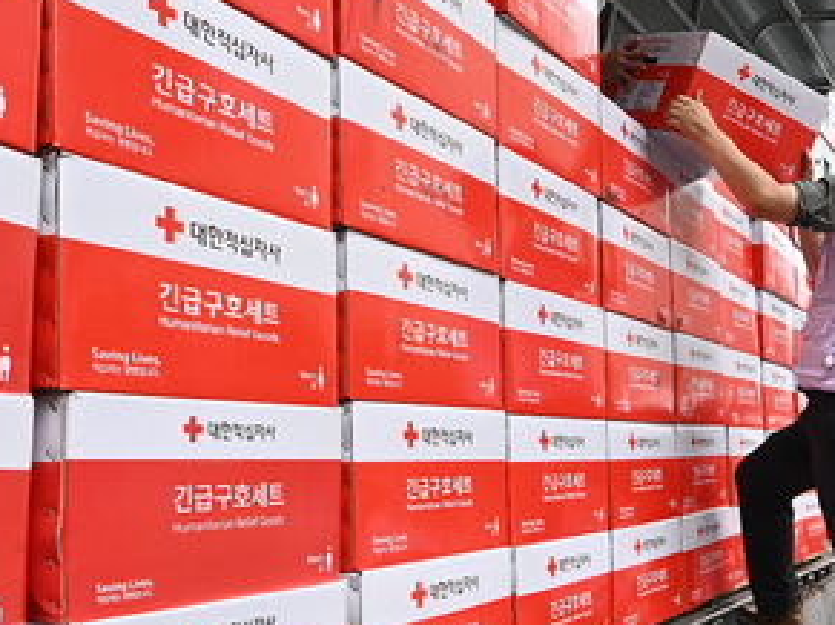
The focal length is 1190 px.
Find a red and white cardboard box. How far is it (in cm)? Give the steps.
Location: (179, 503)
Edge pixels: (32, 520), (340, 483)
Size in the image = √((340 − 32)² + (520 − 483)²) = 310 px
True size ≈ 44.0 cm
Distance from the camera = focal length × true size ÷ size in the image = 1190 × 44.0 ÷ 310 = 168.9 cm
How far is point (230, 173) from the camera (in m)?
1.822
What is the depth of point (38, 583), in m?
1.572
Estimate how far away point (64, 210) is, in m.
1.579
